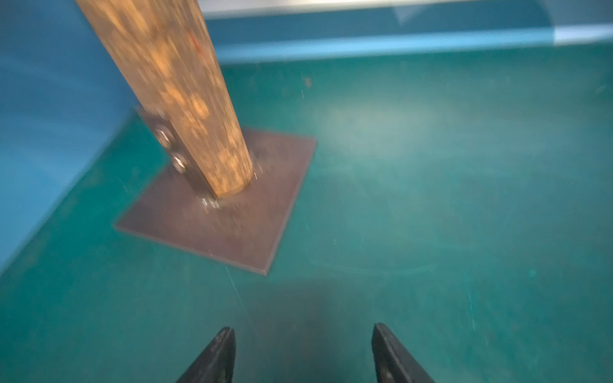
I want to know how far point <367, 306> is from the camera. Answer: ~13.2 centimetres
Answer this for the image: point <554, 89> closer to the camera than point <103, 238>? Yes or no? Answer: No
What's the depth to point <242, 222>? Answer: ~17.3 centimetres
